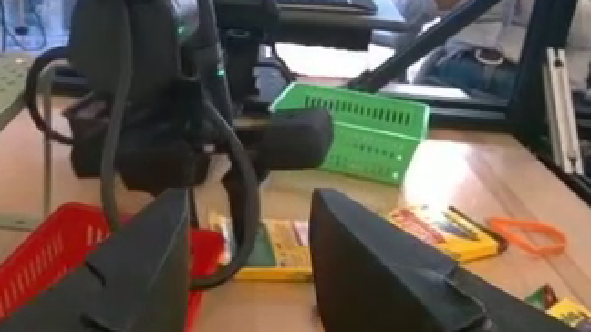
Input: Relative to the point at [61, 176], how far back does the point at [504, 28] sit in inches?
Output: 33.4 inches
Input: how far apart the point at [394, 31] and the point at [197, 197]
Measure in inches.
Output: 27.4 inches
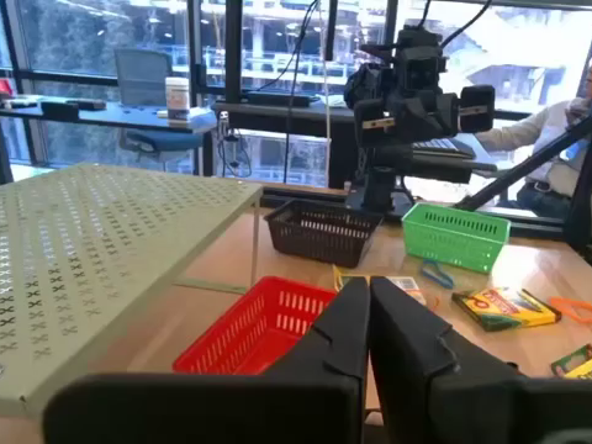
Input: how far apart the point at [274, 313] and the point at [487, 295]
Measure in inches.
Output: 10.7 inches
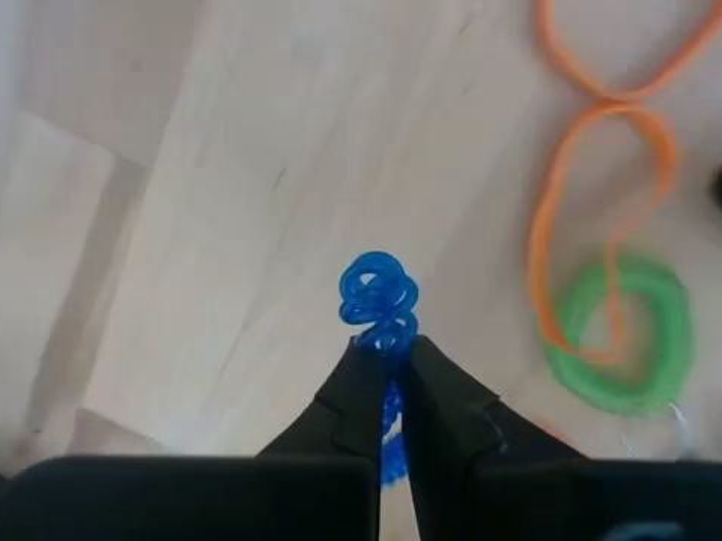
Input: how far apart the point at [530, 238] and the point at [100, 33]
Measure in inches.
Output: 5.7 inches
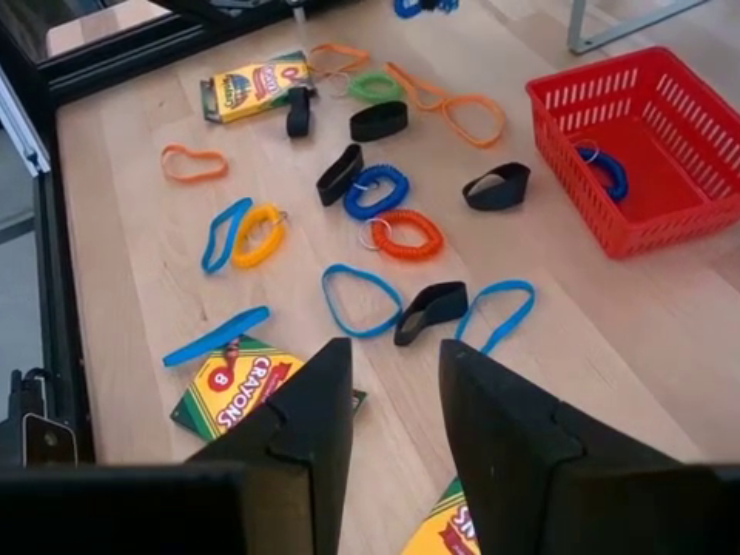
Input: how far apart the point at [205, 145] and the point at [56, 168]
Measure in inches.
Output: 6.4 inches
